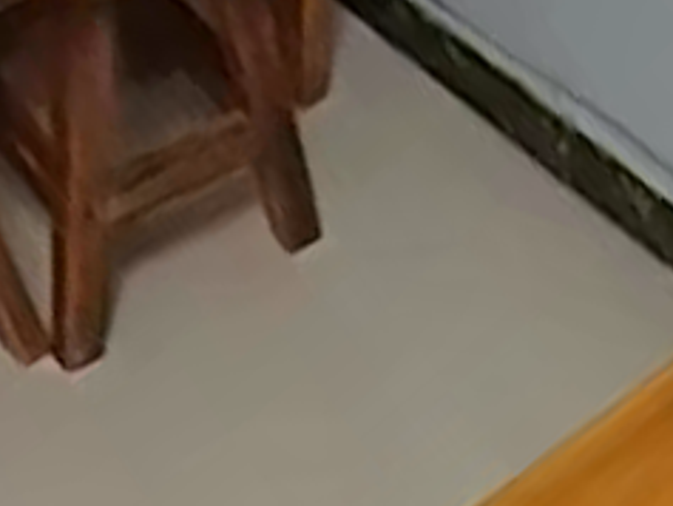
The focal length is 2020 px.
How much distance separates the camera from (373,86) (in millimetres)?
1886

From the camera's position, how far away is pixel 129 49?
1.646 metres

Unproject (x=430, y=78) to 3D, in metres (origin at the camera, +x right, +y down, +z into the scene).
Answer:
(0.088, -0.163, 1.875)

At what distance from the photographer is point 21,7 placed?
67.55 inches

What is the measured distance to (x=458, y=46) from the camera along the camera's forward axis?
188.1cm

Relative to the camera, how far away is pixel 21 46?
170.4 cm

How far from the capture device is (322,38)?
6.169 feet

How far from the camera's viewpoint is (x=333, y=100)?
6.136ft

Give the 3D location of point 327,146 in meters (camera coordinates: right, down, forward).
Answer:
(-0.008, -0.099, 1.870)

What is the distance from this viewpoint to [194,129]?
5.408ft

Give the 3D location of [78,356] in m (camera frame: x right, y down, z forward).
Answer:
(-0.210, 0.084, 1.647)

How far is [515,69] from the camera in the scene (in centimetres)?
184.3
